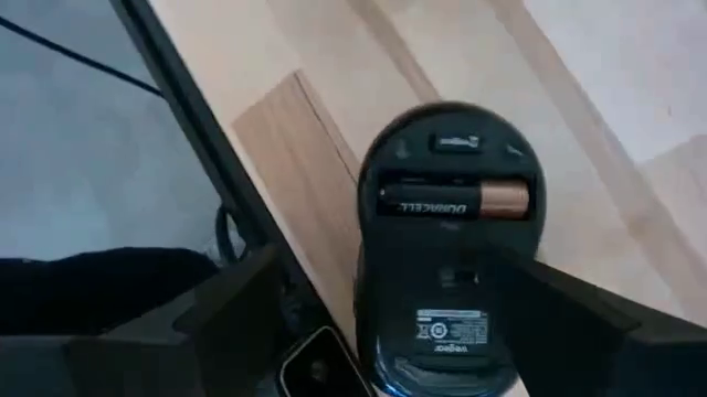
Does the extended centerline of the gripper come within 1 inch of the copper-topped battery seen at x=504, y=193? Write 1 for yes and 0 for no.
0
